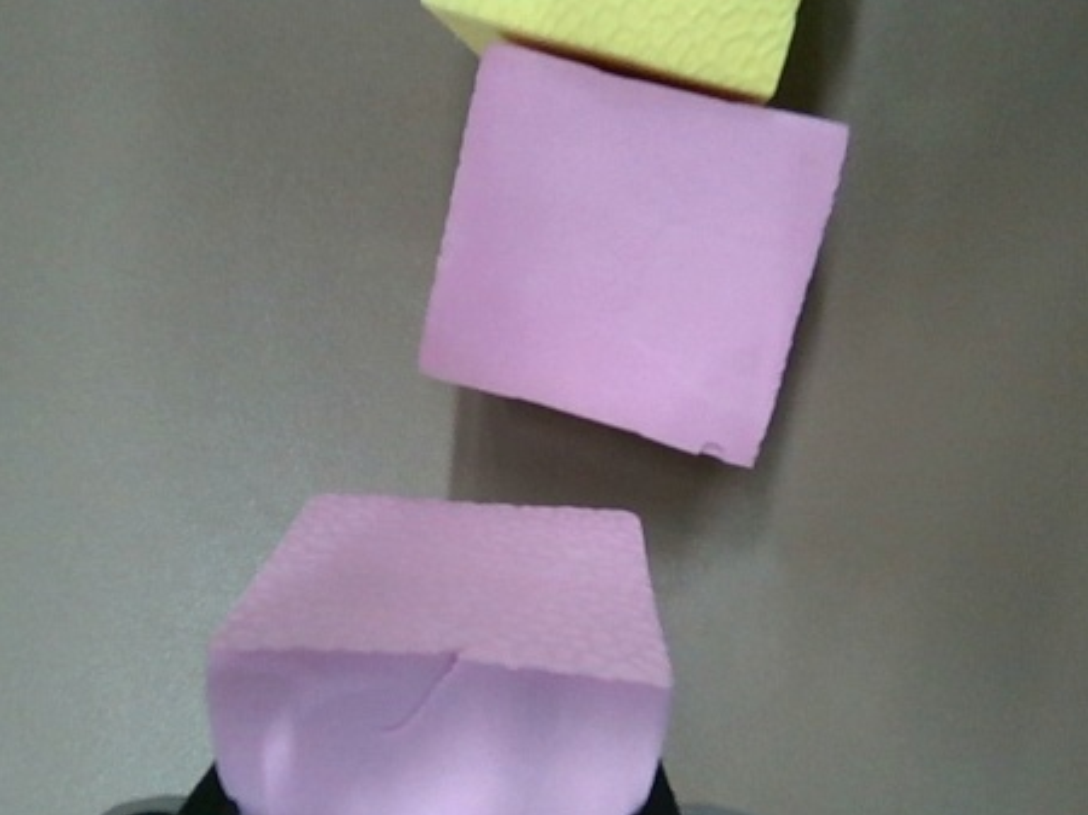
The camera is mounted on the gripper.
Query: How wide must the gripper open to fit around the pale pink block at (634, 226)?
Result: 6.3 cm
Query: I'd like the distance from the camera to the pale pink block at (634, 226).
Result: 16.1 cm
